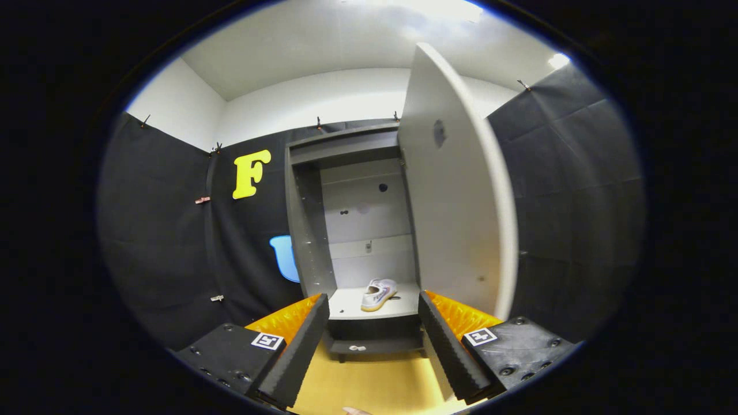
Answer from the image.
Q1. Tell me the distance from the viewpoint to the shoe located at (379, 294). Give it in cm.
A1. Approximately 57.2 centimeters.

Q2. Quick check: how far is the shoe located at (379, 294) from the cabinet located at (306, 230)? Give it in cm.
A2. My estimate is 33.6 centimeters.

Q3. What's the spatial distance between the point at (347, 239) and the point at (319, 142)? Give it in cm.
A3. Straight line: 45.7 centimeters.

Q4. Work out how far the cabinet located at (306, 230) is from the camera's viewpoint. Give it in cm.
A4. It's about 57.3 centimeters away.

